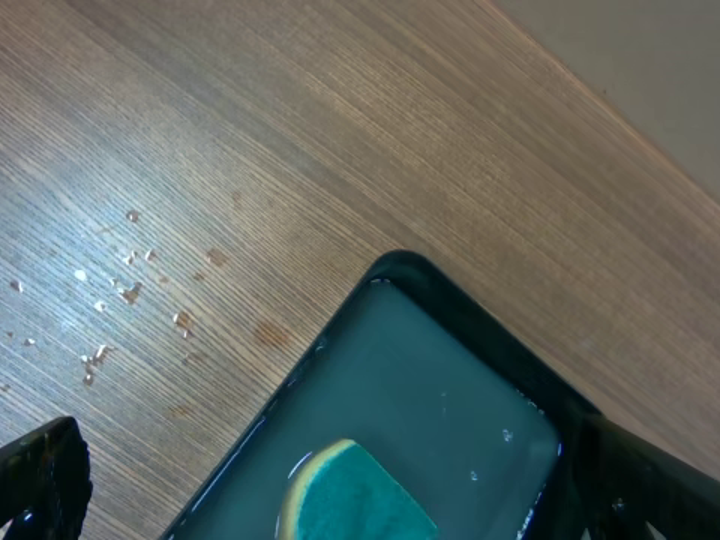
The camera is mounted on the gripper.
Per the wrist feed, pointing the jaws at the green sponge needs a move down.
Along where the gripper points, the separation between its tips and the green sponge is 0.097 metres.
